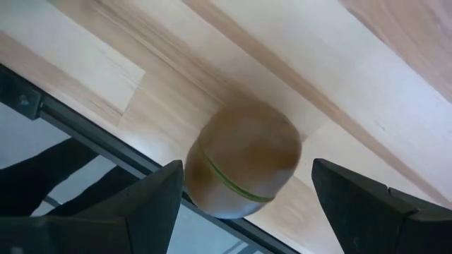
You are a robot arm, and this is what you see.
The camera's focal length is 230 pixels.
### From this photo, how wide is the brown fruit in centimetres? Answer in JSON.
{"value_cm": 6.5}

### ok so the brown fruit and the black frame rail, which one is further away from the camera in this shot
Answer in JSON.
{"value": "black frame rail"}

